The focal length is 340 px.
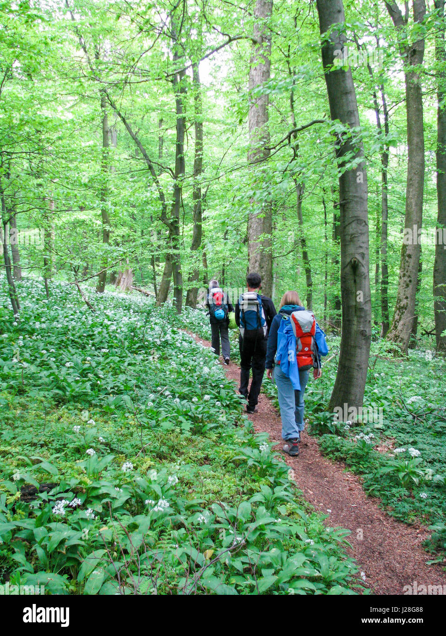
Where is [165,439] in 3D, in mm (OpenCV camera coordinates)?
(-698, 1488, 4109)

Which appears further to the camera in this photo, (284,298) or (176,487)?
(284,298)

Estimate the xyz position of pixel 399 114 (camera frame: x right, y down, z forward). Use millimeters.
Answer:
(8504, -9827, 16172)

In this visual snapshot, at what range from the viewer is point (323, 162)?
4.47 m

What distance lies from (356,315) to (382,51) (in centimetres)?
378

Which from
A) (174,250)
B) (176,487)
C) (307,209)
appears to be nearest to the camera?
(176,487)

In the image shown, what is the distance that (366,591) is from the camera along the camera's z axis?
2.41 metres

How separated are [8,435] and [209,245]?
461cm

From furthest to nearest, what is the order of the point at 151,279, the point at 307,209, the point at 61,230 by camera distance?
the point at 151,279, the point at 307,209, the point at 61,230

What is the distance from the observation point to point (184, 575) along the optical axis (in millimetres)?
2199

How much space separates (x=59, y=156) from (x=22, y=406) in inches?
206

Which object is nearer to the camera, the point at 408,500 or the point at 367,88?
the point at 408,500

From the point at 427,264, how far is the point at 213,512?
20935mm

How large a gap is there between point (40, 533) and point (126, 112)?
14.6m

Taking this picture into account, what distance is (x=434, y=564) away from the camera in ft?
9.61

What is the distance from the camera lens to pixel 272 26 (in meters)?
6.83

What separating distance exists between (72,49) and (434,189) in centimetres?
1686

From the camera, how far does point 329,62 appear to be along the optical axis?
4680mm

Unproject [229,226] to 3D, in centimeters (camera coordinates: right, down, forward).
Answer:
(10, -151, 554)

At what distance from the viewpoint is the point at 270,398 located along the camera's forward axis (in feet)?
22.5

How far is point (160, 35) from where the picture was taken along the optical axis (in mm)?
5953

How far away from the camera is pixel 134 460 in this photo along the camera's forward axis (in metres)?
3.41

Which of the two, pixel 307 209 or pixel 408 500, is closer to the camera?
pixel 408 500
